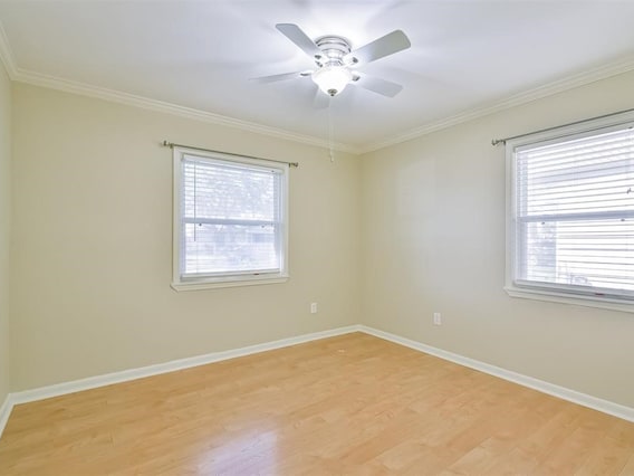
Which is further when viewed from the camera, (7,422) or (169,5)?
(7,422)

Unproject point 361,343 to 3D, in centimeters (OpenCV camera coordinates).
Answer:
(53, 126, 411)

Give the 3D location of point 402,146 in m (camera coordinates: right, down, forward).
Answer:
(1.03, -1.10, 4.13)

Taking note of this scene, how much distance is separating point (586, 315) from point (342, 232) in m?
2.74

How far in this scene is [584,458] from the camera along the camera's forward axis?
1.92 metres

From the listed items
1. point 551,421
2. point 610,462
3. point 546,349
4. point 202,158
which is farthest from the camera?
point 202,158

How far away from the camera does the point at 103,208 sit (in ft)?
9.92

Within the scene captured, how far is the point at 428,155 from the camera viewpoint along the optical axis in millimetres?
3803

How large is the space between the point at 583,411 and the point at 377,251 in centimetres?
258

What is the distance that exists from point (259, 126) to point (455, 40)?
226cm

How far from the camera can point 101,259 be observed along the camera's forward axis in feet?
9.90

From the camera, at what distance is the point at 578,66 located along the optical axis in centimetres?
242

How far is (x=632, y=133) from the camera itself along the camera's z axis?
7.62ft

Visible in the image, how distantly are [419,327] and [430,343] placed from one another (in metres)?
0.21

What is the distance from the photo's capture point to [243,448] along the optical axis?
2086 mm

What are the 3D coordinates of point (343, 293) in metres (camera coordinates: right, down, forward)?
(0.36, 0.73, 4.58)

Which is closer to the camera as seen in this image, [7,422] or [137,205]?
[7,422]

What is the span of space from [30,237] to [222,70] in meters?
1.95

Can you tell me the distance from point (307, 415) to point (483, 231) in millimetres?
2282

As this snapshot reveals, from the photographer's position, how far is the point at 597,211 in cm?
247

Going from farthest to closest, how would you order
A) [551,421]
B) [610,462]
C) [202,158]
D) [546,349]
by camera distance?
[202,158] → [546,349] → [551,421] → [610,462]

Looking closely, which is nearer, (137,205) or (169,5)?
(169,5)

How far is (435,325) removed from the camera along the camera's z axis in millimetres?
3707
